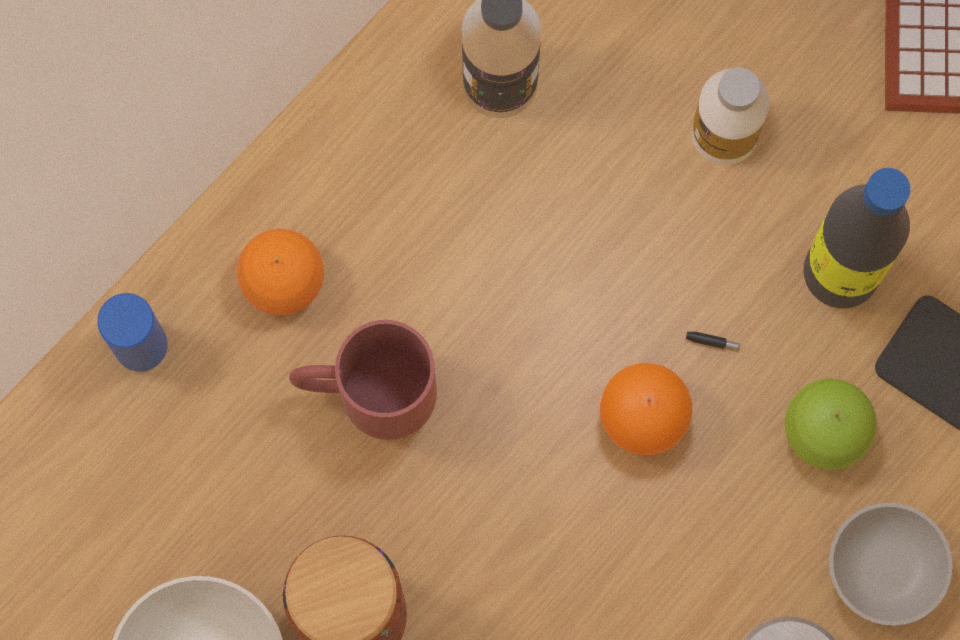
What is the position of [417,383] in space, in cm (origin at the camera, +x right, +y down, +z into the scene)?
(-4.8, 4.9, 193.1)

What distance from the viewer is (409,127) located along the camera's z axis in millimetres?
1982

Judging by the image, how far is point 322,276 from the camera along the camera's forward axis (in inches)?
75.54

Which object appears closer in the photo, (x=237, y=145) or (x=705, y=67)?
(x=705, y=67)

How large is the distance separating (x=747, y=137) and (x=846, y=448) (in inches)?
9.72

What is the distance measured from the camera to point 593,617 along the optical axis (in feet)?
6.22

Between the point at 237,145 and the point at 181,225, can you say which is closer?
the point at 181,225

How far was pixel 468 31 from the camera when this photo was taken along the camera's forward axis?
1.86 meters

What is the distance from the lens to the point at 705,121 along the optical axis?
190.4cm

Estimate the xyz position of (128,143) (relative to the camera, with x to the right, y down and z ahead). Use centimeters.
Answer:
(-37.9, -19.0, 272.0)

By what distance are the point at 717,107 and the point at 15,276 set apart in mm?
1052

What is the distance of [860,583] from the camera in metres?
1.90

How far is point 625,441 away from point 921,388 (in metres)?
0.24

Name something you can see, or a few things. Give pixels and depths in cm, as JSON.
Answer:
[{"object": "jar", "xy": [344, 592], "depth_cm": 174.8}, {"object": "bottle", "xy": [500, 56], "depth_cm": 185.5}]

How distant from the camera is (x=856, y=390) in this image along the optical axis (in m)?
1.88

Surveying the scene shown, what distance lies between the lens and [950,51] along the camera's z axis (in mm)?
1981

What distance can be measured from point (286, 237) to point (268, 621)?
28.8 cm
